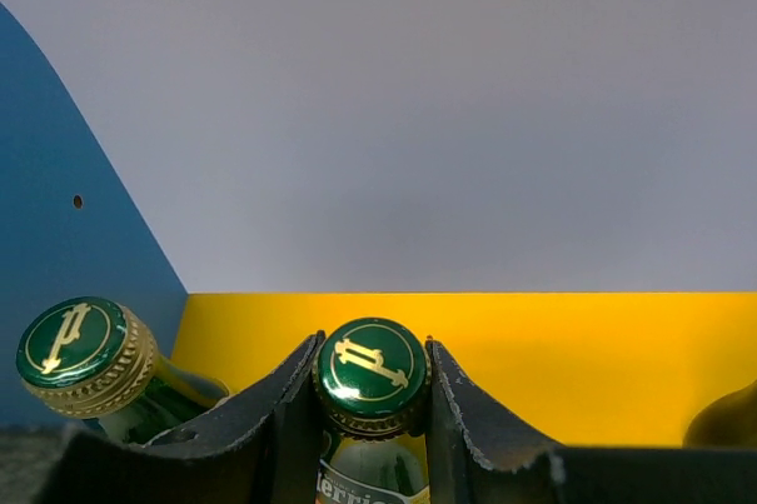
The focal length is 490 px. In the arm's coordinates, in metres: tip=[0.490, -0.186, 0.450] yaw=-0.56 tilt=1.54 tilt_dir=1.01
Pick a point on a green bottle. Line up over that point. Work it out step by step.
Green bottle: at (90, 360)
Going straight down, the gripper lands at: (378, 489)
Offset right in the picture ≈ -0.066 m
Offset up in the picture ≈ -0.023 m (as if seen from straight overhead; perspective puts the point's pixel above the landing spot)
Picture right, in the arm's axes = (cos(yaw), sin(yaw)) = (cos(-0.56), sin(-0.56)) = (0.847, -0.531)
Picture up, in the arm's axes = (-sin(yaw), cos(yaw)) = (0.531, 0.847)
Move = offset right * picture right + offset up * picture up = -0.066 * (0.847, -0.531) + (-0.023) * (0.531, 0.847) = (-0.068, 0.016) m
Goal = tip + move = (0.490, -0.186) + (-0.068, 0.016) = (0.422, -0.170) m
Length of the move = sqrt((-0.068)^2 + 0.016^2) = 0.070 m
Already lined up (within 0.02 m)? 0.070 >= 0.02, so no
